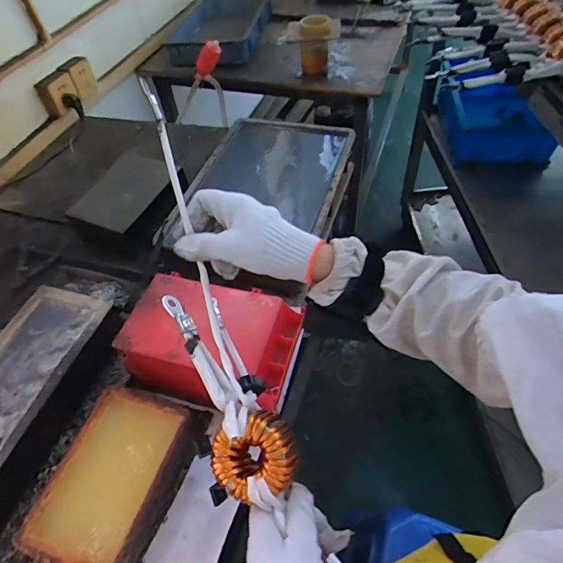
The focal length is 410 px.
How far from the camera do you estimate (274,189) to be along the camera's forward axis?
3.522ft

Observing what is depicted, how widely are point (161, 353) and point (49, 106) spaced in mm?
919

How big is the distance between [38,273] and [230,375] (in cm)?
57.7

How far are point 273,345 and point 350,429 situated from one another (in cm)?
104.8

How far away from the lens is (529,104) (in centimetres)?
87.2

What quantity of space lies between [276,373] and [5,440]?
1.139 ft

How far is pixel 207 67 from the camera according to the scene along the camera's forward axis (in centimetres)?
127.0

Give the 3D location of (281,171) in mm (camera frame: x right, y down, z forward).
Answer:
(-1, -280, 1046)

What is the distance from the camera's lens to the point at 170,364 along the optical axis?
0.55 m

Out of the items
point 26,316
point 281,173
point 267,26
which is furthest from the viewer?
point 267,26

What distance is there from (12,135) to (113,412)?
0.86 meters

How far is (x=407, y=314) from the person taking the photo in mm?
380

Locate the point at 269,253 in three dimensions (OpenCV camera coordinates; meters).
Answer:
(-0.011, -0.025, 0.365)

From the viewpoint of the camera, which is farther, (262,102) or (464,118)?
(262,102)

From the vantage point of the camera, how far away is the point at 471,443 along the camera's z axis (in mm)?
1296

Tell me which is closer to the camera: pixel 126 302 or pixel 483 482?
pixel 126 302

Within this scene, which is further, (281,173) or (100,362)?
(281,173)

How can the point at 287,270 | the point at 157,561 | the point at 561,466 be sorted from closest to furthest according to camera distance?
1. the point at 561,466
2. the point at 287,270
3. the point at 157,561

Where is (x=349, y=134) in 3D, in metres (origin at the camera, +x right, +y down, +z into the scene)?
(0.154, -0.334, 0.928)

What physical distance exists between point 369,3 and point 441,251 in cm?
100.1

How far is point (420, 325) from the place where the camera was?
1.215ft

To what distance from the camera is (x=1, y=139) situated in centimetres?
101.5

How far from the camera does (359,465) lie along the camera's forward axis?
4.748ft
